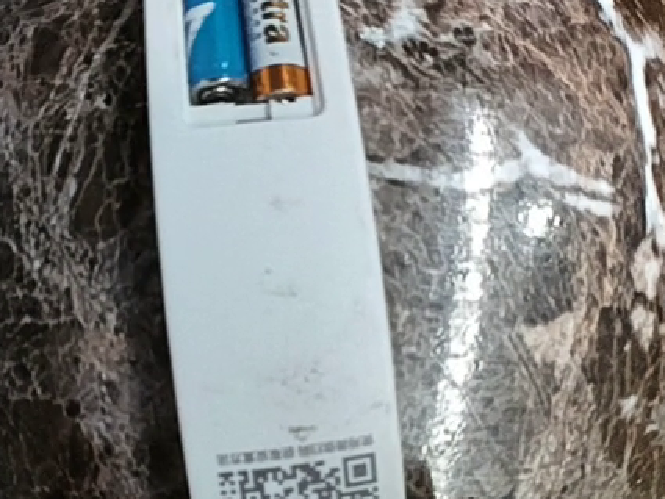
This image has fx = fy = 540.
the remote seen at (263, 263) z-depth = 8 cm.
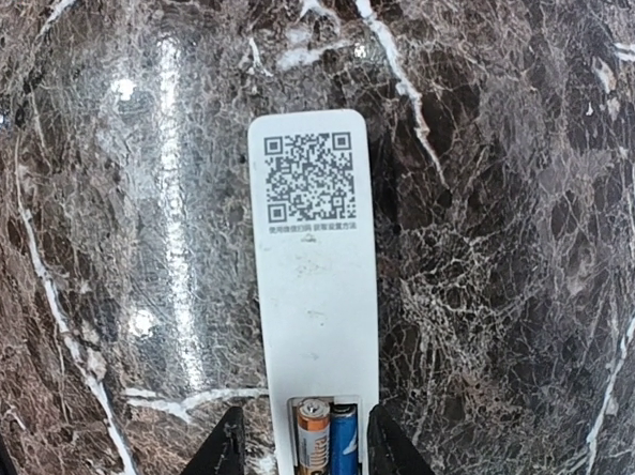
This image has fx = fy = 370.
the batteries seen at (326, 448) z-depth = 11 cm.
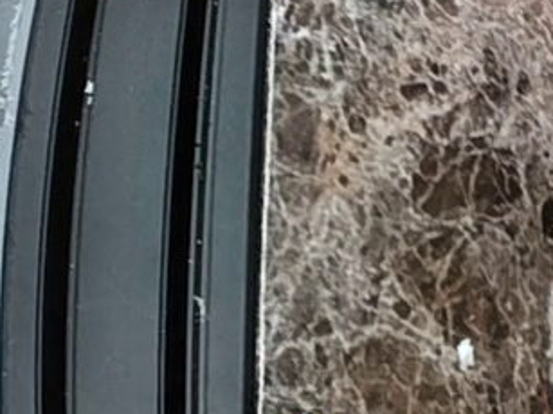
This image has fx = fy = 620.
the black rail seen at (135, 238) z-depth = 13 cm.
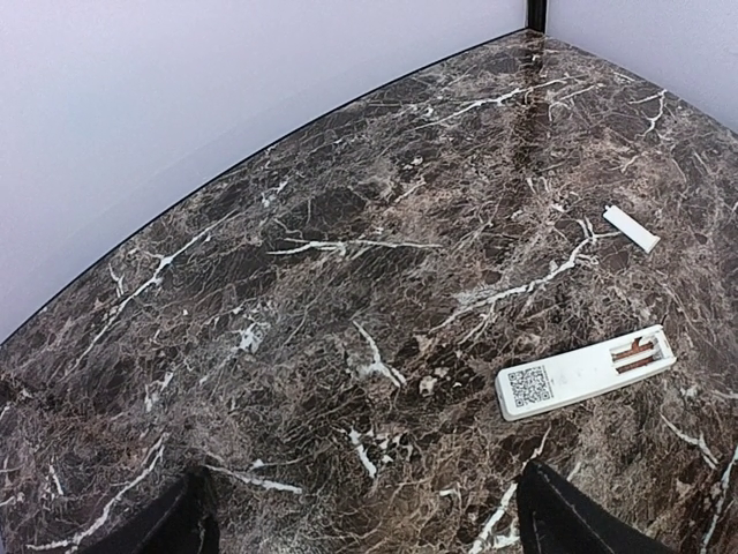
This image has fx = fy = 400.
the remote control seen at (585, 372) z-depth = 25 cm.
